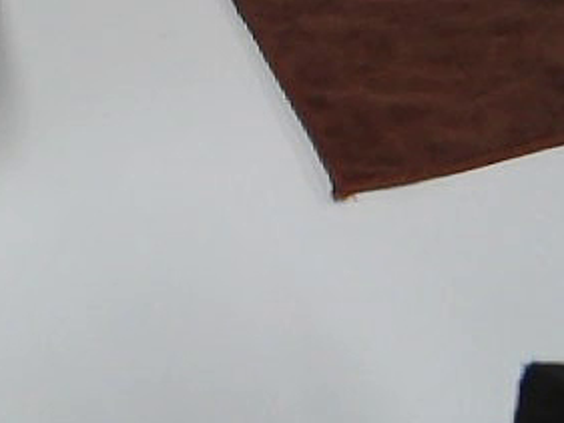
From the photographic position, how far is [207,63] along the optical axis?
1.743 ft

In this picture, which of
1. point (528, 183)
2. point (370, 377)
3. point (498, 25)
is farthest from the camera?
point (498, 25)

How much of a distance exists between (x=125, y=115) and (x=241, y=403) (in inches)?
6.89

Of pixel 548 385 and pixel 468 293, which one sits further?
pixel 468 293

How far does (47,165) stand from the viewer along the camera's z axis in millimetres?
485

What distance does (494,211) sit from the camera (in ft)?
1.544

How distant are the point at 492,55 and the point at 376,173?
10.3cm

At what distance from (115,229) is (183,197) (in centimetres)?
3.7

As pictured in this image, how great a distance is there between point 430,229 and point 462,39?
5.04 inches

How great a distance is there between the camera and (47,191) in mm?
475

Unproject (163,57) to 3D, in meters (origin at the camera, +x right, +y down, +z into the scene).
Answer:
(-0.064, -0.084, 0.534)

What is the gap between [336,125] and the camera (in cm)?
50.0

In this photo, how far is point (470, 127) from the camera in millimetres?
500

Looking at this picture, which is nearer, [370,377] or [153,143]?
[370,377]

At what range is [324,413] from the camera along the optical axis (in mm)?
406

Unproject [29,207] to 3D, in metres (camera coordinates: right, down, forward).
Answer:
(-0.122, -0.002, 0.469)

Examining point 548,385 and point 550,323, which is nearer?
point 548,385

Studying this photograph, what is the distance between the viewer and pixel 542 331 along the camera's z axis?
17.03 inches

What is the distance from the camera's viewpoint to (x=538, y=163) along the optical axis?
489 millimetres

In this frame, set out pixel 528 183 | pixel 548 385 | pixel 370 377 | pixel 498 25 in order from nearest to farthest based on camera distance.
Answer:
1. pixel 548 385
2. pixel 370 377
3. pixel 528 183
4. pixel 498 25

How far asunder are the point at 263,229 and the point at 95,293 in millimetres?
84

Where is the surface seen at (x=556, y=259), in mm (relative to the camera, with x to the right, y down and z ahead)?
(119, 21, 455)

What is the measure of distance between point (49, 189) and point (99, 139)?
39 millimetres
